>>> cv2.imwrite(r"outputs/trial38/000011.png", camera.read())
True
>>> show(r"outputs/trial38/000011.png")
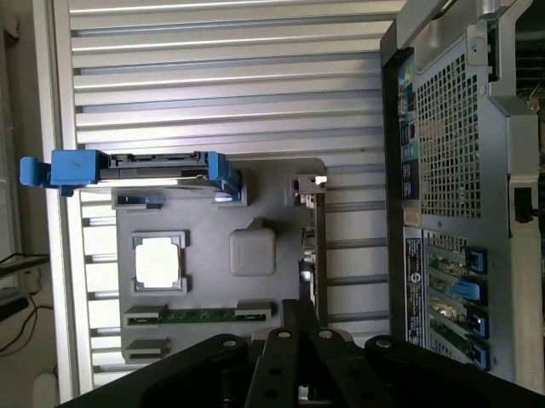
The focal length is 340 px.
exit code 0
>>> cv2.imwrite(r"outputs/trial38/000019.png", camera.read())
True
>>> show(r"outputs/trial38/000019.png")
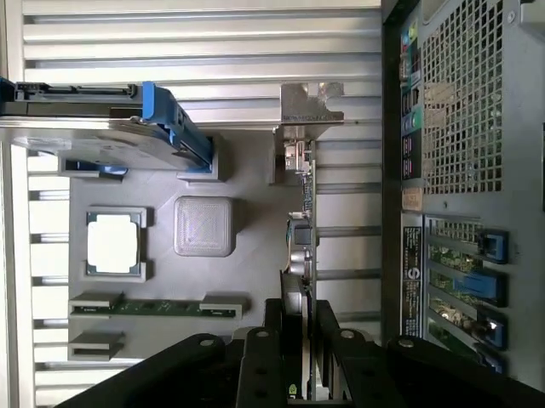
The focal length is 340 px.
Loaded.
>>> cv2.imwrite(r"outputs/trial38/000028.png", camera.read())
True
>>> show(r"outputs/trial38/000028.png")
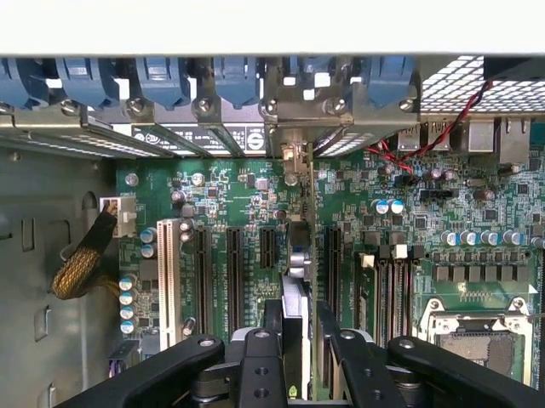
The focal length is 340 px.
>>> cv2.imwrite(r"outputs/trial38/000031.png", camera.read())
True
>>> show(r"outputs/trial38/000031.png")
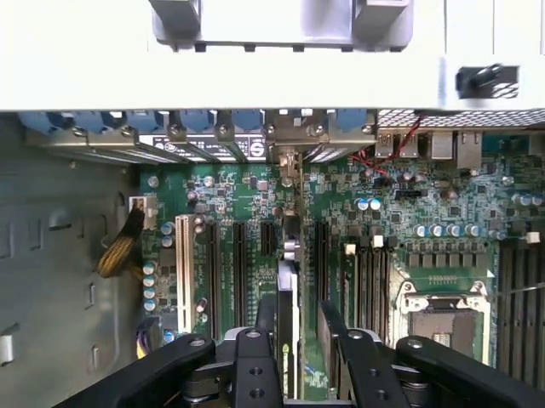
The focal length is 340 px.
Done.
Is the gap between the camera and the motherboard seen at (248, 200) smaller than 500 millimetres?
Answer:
yes
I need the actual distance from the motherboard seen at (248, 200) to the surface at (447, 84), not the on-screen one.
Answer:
about 171 millimetres
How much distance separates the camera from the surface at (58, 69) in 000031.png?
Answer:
about 97 millimetres
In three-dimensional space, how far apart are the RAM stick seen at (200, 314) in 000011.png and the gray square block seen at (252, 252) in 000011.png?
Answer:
about 164 millimetres
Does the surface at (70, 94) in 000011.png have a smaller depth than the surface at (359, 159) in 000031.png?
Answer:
no
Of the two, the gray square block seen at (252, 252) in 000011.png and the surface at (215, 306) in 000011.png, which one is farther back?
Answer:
the surface at (215, 306) in 000011.png
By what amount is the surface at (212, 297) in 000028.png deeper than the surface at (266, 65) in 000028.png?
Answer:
about 119 millimetres
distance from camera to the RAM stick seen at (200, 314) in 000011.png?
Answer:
about 339 millimetres
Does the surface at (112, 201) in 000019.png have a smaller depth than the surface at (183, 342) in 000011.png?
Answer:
yes
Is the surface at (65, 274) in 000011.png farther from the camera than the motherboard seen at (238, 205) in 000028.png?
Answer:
yes
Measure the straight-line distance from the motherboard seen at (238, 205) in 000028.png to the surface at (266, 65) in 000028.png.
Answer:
about 126 millimetres
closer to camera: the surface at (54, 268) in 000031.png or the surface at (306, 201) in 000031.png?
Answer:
the surface at (54, 268) in 000031.png
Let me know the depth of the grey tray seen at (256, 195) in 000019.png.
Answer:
about 302 millimetres
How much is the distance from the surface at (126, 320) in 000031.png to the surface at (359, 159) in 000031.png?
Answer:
about 205 millimetres
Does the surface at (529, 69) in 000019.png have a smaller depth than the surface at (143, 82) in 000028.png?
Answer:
no
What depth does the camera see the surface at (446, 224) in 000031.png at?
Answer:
about 256 millimetres
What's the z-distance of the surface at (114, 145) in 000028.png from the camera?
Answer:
about 148 millimetres
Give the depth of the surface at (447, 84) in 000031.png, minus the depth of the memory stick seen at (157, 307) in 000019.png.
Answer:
-186 millimetres
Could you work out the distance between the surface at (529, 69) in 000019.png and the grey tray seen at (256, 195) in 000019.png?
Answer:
about 208 millimetres
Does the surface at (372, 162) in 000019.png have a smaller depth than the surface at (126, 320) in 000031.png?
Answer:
no
